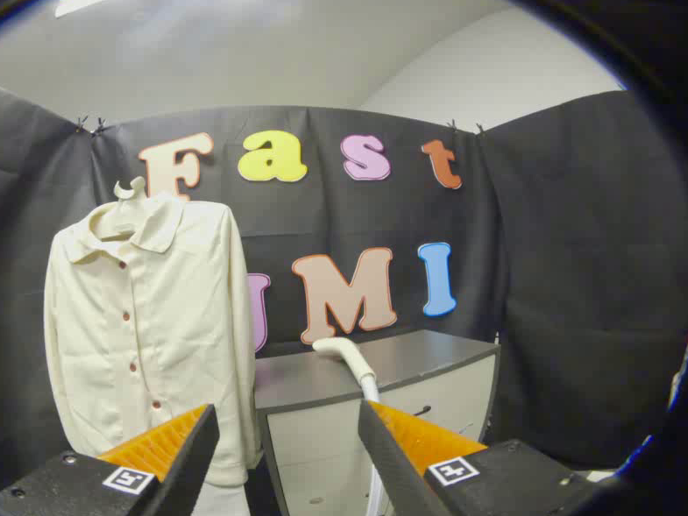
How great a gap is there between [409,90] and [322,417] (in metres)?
2.208

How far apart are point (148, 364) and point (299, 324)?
546 mm

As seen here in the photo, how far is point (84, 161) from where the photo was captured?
2.102 ft

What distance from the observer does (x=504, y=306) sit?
3.842 ft

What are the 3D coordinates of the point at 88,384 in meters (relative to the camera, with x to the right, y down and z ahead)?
(-0.434, 0.242, 0.299)

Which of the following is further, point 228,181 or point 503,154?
point 503,154

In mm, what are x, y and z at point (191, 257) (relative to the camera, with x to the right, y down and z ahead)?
(-249, -7, 427)

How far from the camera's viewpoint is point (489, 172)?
124.4cm

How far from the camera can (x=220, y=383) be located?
380 mm

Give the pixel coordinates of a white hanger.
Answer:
(128, 194)

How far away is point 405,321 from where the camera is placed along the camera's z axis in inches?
39.52

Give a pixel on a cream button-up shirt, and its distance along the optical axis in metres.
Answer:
[147,314], 0.376 metres

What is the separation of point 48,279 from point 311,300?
28.83 inches

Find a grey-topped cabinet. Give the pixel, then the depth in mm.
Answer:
[414, 358], 572 mm

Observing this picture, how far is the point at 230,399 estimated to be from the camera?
0.374 metres

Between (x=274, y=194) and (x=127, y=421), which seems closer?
(x=127, y=421)

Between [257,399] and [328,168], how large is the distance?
0.868 m

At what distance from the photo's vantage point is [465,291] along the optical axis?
110.2 centimetres

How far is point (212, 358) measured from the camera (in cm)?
39.1

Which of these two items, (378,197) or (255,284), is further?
(378,197)
